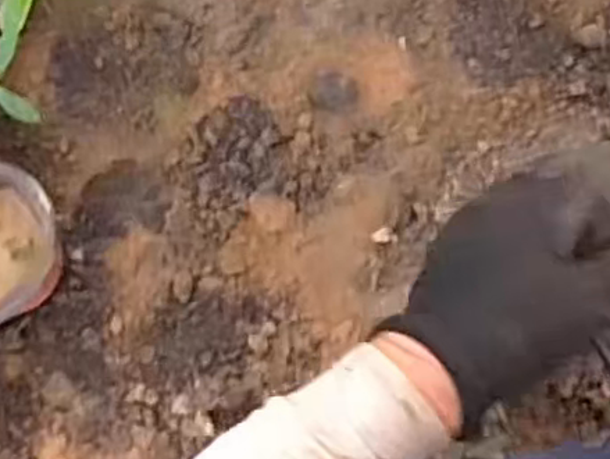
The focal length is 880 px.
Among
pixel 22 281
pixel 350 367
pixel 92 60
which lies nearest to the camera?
pixel 350 367

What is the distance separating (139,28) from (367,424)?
1.156 ft

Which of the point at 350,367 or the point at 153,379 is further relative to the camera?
the point at 153,379

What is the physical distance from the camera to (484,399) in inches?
14.00

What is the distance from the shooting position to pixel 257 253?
23.15 inches

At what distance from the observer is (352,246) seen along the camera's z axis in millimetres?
589

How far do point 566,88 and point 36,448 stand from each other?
418 millimetres

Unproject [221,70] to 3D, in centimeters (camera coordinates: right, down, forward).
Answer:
(-5.7, -10.8, 58.8)

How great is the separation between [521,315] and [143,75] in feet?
1.094

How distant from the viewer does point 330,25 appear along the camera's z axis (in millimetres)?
591

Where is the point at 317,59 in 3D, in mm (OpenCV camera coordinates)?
(8, -116, 589)

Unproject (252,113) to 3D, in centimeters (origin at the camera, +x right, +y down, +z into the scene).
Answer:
(-3.6, -7.9, 58.7)

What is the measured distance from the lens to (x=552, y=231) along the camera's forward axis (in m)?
0.370

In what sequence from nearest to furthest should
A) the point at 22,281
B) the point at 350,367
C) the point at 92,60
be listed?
the point at 350,367 → the point at 22,281 → the point at 92,60

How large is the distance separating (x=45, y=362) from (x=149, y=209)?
0.122 m

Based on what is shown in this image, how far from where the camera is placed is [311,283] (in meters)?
0.590

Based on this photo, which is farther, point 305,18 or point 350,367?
point 305,18

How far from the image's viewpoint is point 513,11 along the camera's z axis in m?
0.588

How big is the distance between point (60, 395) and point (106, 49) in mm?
234

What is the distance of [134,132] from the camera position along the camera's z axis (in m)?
0.597

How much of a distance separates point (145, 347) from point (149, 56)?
0.196 m

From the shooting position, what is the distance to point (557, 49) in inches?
22.85
